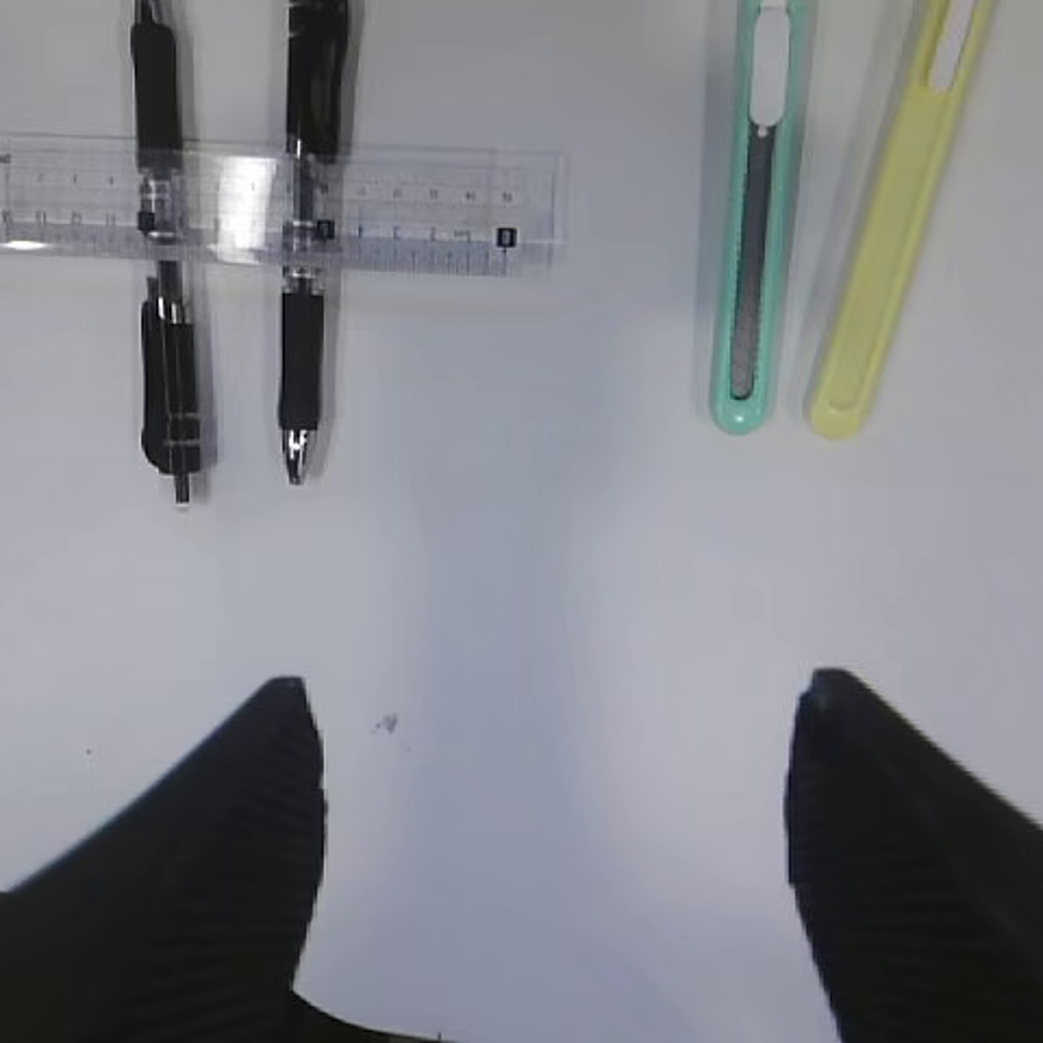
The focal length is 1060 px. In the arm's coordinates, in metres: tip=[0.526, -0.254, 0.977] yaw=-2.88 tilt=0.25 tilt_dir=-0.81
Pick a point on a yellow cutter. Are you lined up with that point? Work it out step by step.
Yellow cutter: at (898, 218)
Spot straight below the gripper: (614, 436)
Offset right in the picture ≈ 0.074 m
Offset up in the picture ≈ 0.060 m
Picture right, in the arm's axes = (cos(yaw), sin(yaw)) = (cos(-2.88), sin(-2.88)) = (-0.966, -0.259)
Picture up, in the arm's axes = (-sin(yaw), cos(yaw)) = (0.259, -0.966)
Move = offset right × picture right + offset up × picture up = 0.074 × (-0.966, -0.259) + 0.060 × (0.259, -0.966) = (-0.056, -0.077) m
Target = tip + move = (0.526, -0.254) + (-0.056, -0.077) = (0.470, -0.331) m
Length of the move = √((-0.056)² + (-0.077)²) = 0.095 m
Lined up (within 0.02 m)? 0.095 ≥ 0.02, so no
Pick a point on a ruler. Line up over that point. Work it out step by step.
Ruler: at (259, 214)
Spot straight below the gripper: (614, 436)
Offset right in the picture ≈ -0.099 m
Offset up in the picture ≈ 0.062 m
Picture right, in the arm's axes = (cos(yaw), sin(yaw)) = (cos(-2.88), sin(-2.88)) = (-0.966, -0.259)
Picture up, in the arm's axes = (-sin(yaw), cos(yaw)) = (0.259, -0.966)
Move = offset right × picture right + offset up × picture up = -0.099 × (-0.966, -0.259) + 0.062 × (0.259, -0.966) = (0.112, -0.034) m
Target = tip + move = (0.526, -0.254) + (0.112, -0.034) = (0.638, -0.288) m
Length of the move = √(0.112² + (-0.034)²) = 0.117 m
Lined up before moving (within 0.02 m)? 0.117 ≥ 0.02, so no
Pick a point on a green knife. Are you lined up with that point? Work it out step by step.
Green knife: at (761, 218)
Spot straight below the gripper: (614, 436)
Offset right in the picture ≈ 0.039 m
Offset up in the picture ≈ 0.060 m
Picture right, in the arm's axes = (cos(yaw), sin(yaw)) = (cos(-2.88), sin(-2.88)) = (-0.966, -0.259)
Picture up, in the arm's axes = (-sin(yaw), cos(yaw)) = (0.259, -0.966)
Move = offset right × picture right + offset up × picture up = 0.039 × (-0.966, -0.259) + 0.060 × (0.259, -0.966) = (-0.022, -0.068) m
Target = tip + move = (0.526, -0.254) + (-0.022, -0.068) = (0.504, -0.322) m
Length of the move = √((-0.022)² + (-0.068)²) = 0.071 m
Lined up (within 0.02 m)? 0.071 ≥ 0.02, so no
